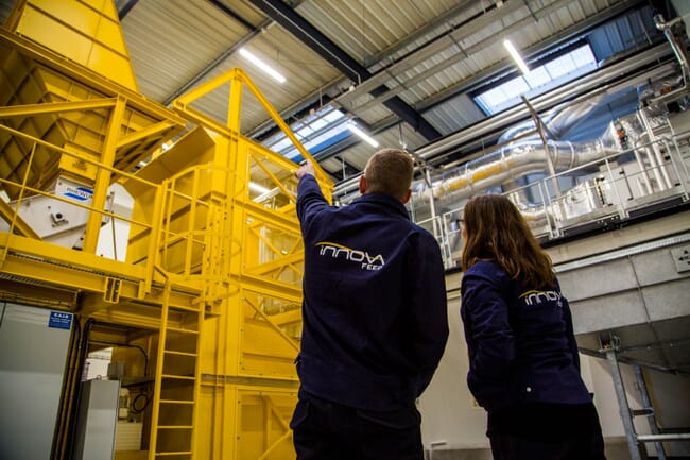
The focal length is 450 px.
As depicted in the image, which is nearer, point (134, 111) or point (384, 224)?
point (384, 224)

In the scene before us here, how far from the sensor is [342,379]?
4.79 feet

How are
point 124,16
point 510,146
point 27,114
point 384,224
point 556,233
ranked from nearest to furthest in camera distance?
point 384,224 < point 27,114 < point 556,233 < point 124,16 < point 510,146

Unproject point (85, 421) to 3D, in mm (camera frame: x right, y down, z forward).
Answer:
(-2798, 2060, 4809)

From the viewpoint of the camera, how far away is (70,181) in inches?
225

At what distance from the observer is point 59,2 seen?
6473 millimetres

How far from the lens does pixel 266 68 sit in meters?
9.72

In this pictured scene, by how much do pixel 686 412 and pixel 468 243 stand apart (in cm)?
846

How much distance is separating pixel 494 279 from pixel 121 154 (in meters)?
6.56

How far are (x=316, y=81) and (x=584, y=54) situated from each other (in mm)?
7034

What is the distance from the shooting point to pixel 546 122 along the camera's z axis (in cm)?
1206

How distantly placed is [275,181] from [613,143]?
8467 mm

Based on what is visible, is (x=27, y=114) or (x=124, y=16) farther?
(x=124, y=16)

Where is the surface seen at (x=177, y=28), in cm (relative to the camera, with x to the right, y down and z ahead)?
(-380, -458, 1013)

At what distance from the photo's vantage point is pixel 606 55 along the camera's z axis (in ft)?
38.5

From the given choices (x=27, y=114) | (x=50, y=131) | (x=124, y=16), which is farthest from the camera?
(x=124, y=16)

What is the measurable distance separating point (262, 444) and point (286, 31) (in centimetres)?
853

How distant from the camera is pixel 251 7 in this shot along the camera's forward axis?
9.61 m

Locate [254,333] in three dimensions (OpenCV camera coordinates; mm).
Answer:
(-1383, 1569, 6797)

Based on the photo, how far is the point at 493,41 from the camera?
9.70m

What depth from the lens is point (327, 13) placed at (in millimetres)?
9734

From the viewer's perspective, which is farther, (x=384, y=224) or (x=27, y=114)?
(x=27, y=114)

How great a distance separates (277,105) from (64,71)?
7267 mm
